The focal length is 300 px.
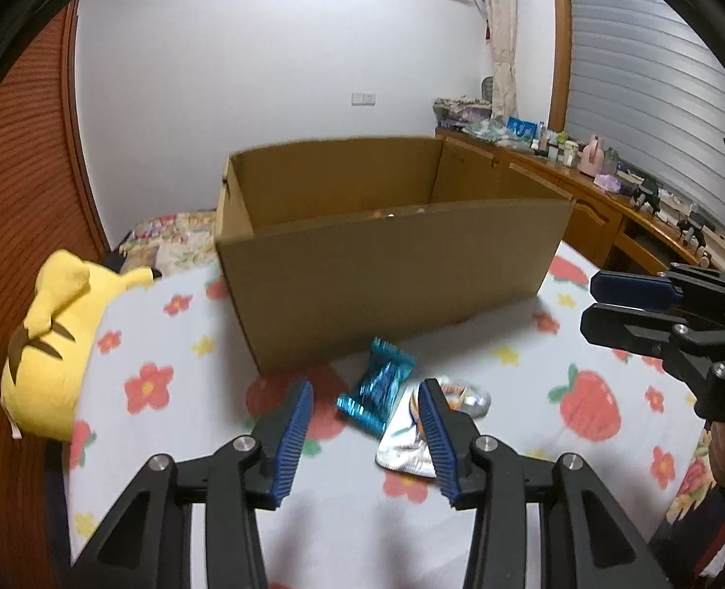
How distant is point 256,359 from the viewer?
19.8cm

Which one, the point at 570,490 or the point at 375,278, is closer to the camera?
the point at 570,490

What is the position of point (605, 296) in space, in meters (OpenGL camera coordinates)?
(0.140, 0.001, -0.130)

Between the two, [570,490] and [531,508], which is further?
[531,508]

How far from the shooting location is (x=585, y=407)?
0.19 metres

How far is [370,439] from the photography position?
182 millimetres

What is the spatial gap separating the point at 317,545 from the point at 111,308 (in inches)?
13.57

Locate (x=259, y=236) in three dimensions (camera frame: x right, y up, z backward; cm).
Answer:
(-5.1, 2.9, -14.1)

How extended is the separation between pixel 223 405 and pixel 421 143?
397mm

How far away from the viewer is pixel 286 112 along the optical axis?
161.0 cm

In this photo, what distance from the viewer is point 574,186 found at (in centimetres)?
107.2

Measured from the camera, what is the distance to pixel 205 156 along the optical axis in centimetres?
158.5

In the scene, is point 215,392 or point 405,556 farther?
point 215,392

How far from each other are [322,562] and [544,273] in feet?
1.07

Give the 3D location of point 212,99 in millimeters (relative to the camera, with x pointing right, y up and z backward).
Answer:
(-922, 1211, -1373)

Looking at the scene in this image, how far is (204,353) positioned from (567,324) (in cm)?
36.4

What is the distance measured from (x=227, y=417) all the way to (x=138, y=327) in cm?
16.5

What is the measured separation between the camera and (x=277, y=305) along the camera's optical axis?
174 mm

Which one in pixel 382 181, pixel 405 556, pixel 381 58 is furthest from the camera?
pixel 381 58

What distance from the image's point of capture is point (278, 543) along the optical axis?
0.402 ft

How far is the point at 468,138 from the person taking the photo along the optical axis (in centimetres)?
169.6

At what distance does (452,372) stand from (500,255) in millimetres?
103

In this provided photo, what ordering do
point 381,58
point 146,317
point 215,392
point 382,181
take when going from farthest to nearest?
point 381,58, point 382,181, point 146,317, point 215,392
